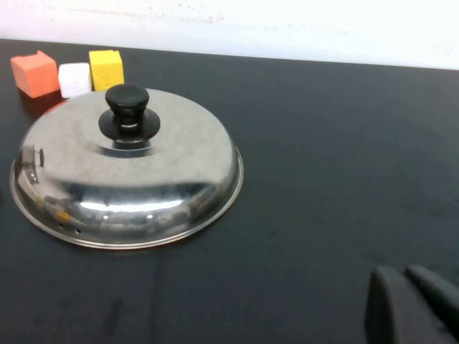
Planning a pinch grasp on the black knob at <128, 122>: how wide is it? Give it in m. around 0.047 metres
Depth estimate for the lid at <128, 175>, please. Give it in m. around 0.356 metres
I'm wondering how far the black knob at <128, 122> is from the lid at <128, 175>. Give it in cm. around 5.4 centimetres
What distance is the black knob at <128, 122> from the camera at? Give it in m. around 0.382 metres
